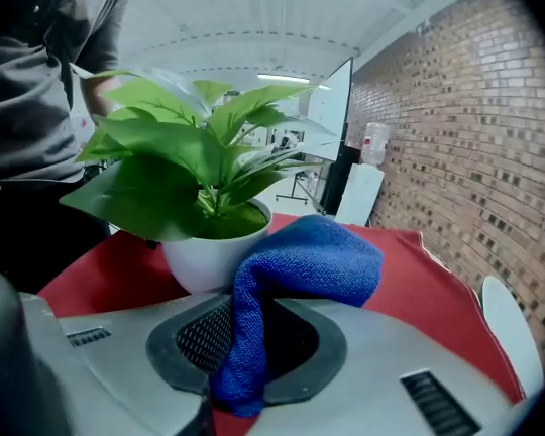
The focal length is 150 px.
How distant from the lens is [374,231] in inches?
12.82

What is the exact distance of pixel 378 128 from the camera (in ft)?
4.410

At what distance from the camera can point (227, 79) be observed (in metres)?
3.314

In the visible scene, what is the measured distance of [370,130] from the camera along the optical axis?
142.3cm

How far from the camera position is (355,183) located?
1.627 meters

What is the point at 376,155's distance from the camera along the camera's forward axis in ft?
4.847

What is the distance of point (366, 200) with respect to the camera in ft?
5.396

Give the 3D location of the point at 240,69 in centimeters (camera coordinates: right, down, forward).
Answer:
(-72.4, -403.1, 299.1)

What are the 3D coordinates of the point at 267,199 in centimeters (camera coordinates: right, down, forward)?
(-7.7, -32.9, 266.5)

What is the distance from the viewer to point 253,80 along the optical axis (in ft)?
11.211

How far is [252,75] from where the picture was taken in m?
3.224

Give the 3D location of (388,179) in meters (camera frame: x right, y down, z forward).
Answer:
(1.331, -0.420, 1.526)
